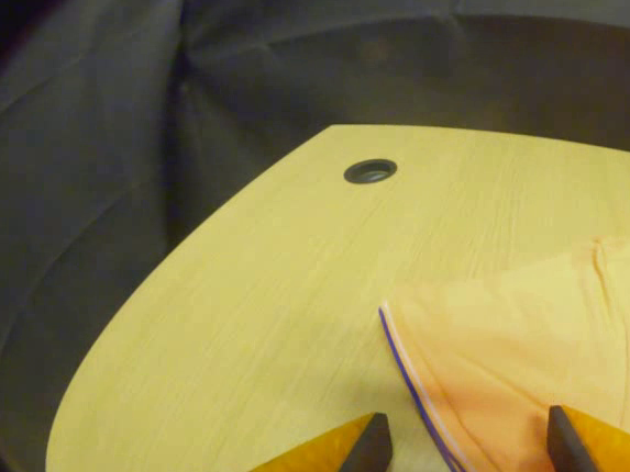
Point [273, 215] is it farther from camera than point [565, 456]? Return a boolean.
true
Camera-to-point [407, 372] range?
about 6.6 in
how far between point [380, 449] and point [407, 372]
about 2.3 in
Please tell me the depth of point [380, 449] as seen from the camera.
about 4.7 in
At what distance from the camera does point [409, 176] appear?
about 13.7 in
